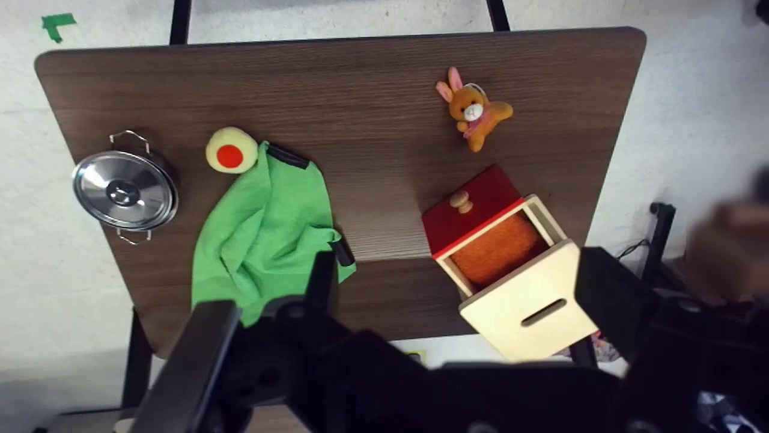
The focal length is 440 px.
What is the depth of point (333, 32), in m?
1.149
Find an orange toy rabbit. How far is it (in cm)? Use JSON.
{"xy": [479, 113], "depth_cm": 46.7}
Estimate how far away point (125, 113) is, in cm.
47.4
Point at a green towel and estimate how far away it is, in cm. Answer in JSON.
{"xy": [268, 227], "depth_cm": 55.2}
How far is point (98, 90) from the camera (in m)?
0.458
